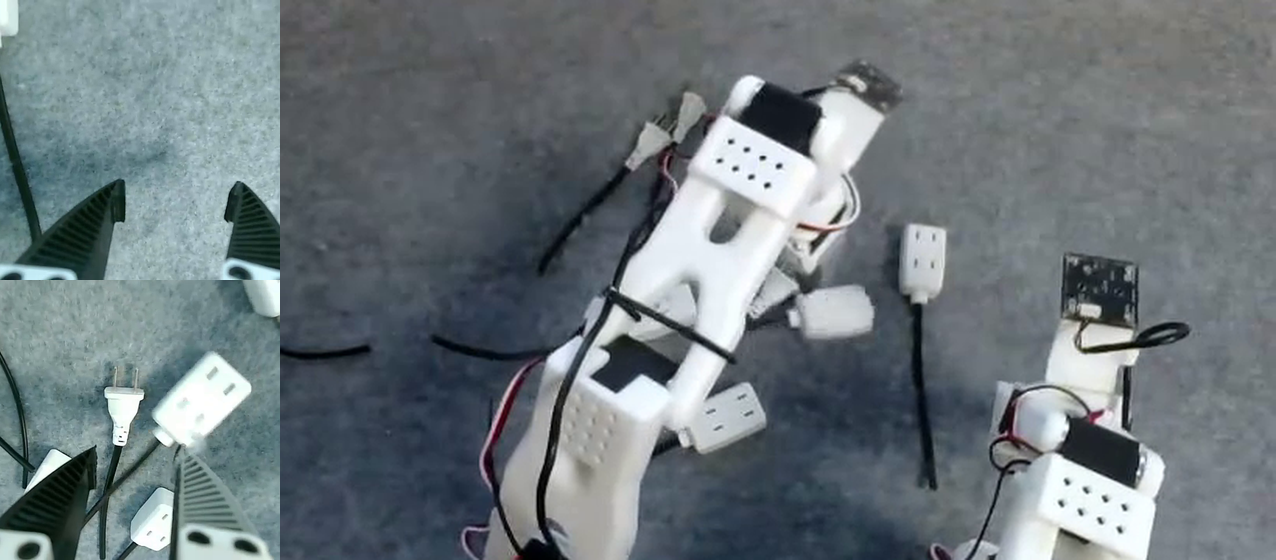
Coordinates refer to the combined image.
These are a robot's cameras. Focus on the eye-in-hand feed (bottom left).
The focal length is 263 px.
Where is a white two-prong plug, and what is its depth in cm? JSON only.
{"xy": [123, 394], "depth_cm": 16.3}
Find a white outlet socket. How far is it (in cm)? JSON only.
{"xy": [201, 405], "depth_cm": 15.4}
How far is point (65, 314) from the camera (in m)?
0.157
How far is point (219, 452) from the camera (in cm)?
19.0
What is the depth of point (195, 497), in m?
0.093
